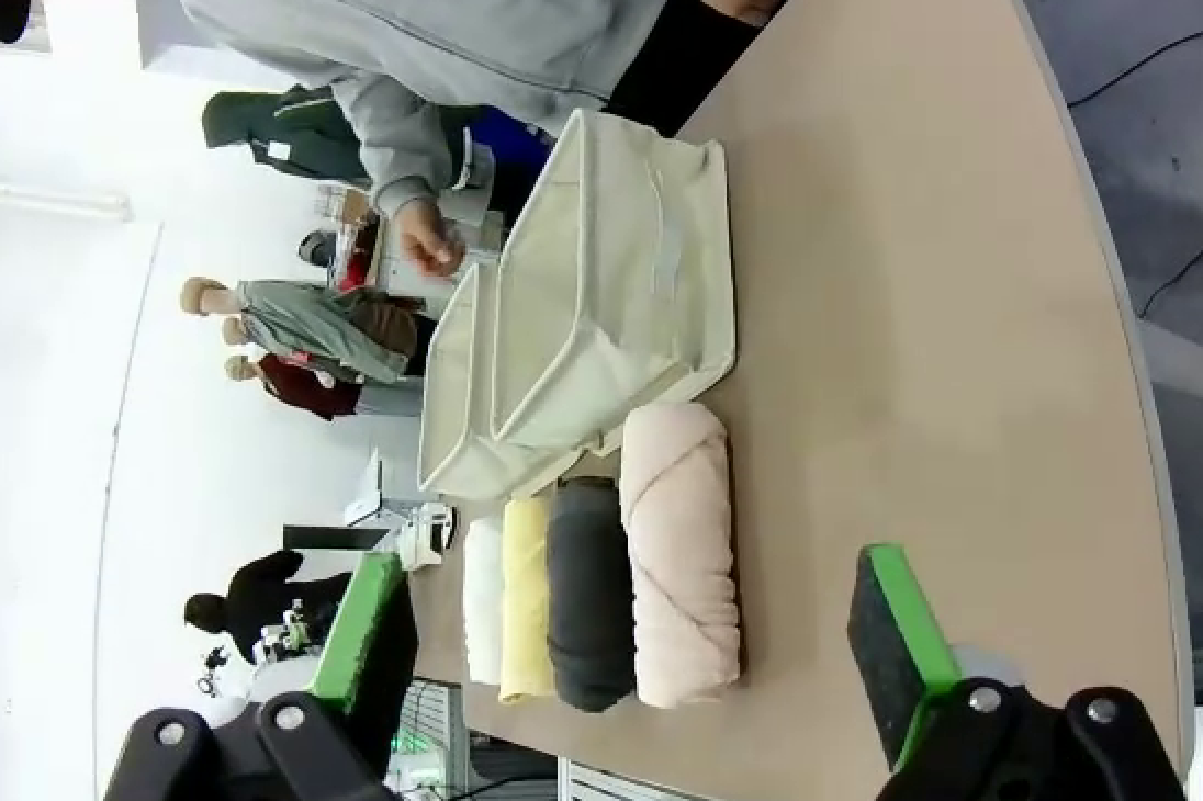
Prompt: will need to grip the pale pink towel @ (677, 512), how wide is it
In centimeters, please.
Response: 6.9 centimeters

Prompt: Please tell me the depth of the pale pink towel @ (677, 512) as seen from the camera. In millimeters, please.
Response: 537 millimeters

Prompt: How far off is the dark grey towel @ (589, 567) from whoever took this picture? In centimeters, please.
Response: 65.8 centimeters

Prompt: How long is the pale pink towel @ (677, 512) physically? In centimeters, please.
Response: 21.0 centimeters

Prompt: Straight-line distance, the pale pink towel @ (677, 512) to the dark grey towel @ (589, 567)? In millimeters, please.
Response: 157 millimeters

